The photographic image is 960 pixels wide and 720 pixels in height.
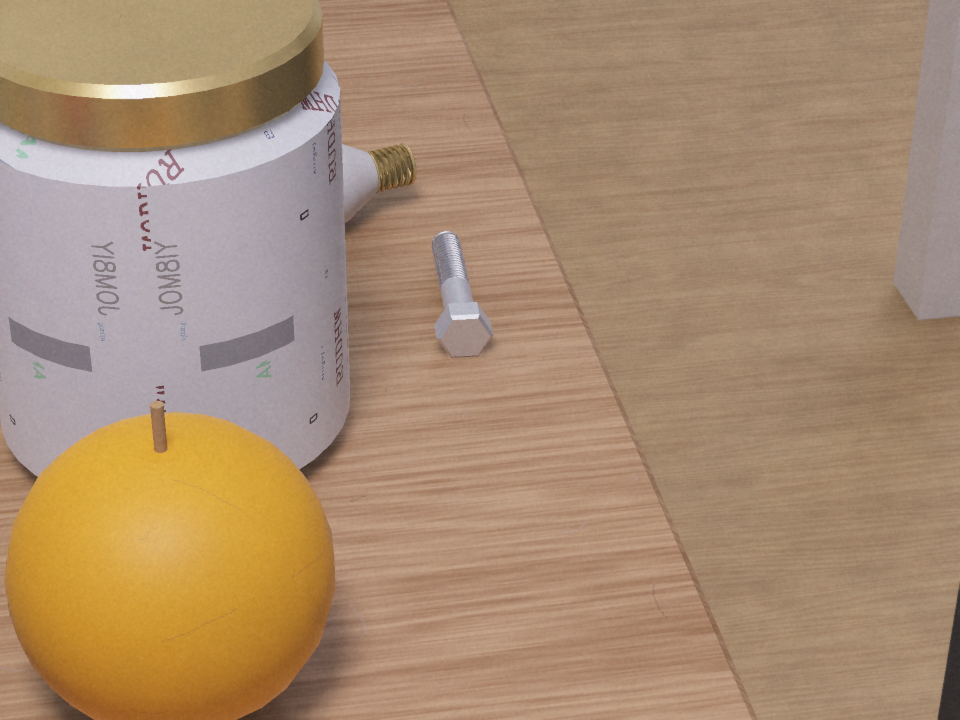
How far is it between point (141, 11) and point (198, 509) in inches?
4.76

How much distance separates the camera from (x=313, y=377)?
1.585 ft

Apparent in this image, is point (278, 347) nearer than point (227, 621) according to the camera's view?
No

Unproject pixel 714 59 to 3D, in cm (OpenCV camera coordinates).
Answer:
(30.5, -39.0, 280.1)

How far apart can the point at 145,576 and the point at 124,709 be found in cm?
2.9

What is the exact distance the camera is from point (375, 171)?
1.939ft

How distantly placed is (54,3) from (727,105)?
2275 mm

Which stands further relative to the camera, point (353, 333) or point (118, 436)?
point (353, 333)

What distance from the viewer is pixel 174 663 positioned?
394mm

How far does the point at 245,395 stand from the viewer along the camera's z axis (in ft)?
1.542

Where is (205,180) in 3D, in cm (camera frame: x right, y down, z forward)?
(-5.6, -3.6, 43.8)

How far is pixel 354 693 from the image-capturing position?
0.437m

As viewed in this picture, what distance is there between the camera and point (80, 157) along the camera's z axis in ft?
1.435

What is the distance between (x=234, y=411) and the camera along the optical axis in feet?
1.543

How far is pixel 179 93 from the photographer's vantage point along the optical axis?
430 millimetres

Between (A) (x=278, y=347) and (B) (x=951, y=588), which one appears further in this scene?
(B) (x=951, y=588)

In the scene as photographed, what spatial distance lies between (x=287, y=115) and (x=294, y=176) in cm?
1.3
